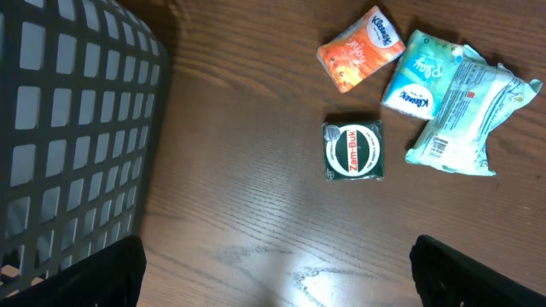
Relative to where the hand is now, is the orange Kleenex pack at (368, 45) left or right?
right
Relative to where the hand is now, is the square green ointment tin at (353, 140) left or right?
right
Relative to where the hand is now, is the white-green wipes pack at (488, 93) left or right?
right
